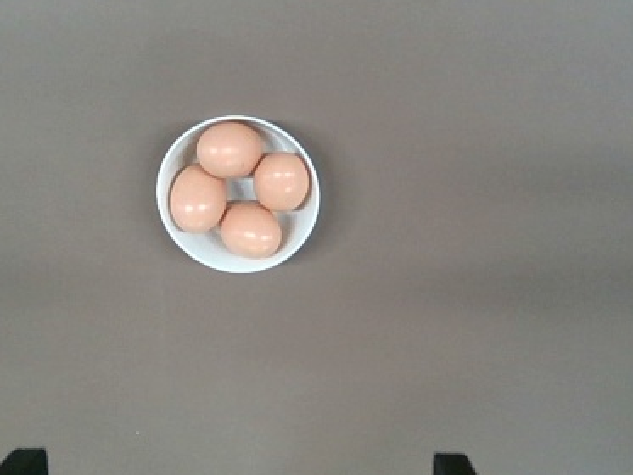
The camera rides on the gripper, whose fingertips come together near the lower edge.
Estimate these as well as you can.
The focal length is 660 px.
measured fingertip distance to the white bowl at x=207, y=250 (centimetres) = 34.1
gripper-frame up/down to the egg at x=196, y=201 (centimetres; count down as positive) = -4.3
the egg at x=196, y=201 horizontal side vs hand = left
tool tip to the egg at x=196, y=201 along axis (centimetres) = 31.9
